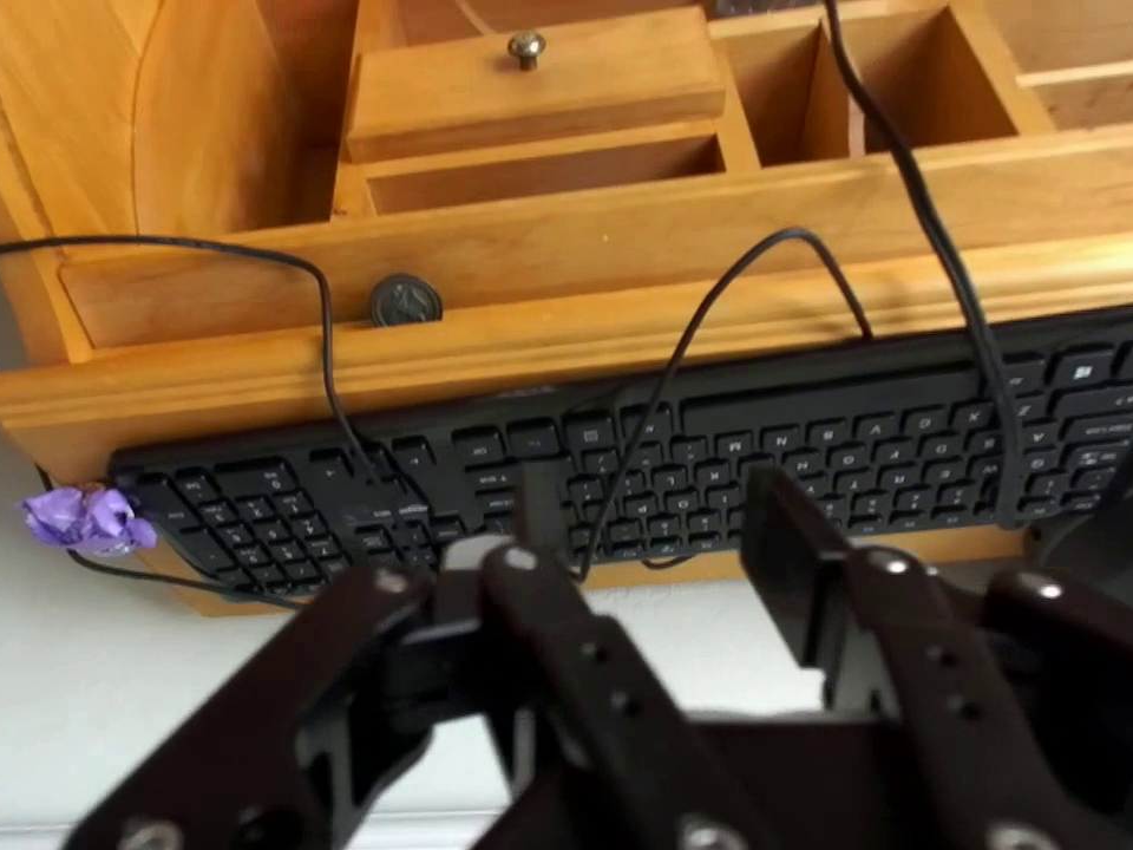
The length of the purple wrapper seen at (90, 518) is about six centimetres.
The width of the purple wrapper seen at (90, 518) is three centimetres.
